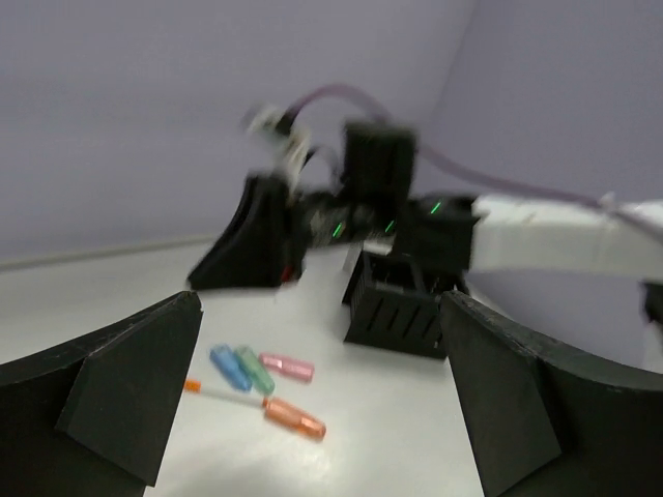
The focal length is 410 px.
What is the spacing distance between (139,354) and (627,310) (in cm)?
87.6

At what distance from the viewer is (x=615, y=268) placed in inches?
14.09

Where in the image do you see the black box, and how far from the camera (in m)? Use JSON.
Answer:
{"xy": [399, 309], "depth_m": 0.647}

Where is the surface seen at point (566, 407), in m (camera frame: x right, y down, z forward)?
(0.040, 0.027, 0.070)

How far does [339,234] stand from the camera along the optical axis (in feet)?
1.269

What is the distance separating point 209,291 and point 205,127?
441mm

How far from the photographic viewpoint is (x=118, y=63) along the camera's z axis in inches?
22.83

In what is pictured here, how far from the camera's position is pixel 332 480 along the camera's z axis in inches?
19.41

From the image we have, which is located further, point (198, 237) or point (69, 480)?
point (198, 237)

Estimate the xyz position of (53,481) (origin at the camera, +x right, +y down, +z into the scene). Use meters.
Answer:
(-0.054, 0.044, 0.077)

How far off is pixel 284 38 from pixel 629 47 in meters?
0.593

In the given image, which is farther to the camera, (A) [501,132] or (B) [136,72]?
(A) [501,132]

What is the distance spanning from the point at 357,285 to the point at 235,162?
341 millimetres

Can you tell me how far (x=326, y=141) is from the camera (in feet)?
2.921

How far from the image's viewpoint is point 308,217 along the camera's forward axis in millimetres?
367

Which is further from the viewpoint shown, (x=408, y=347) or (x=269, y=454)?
(x=408, y=347)

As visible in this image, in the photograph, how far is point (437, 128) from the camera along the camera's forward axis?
101.8cm

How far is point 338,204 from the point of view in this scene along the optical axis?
38.6cm
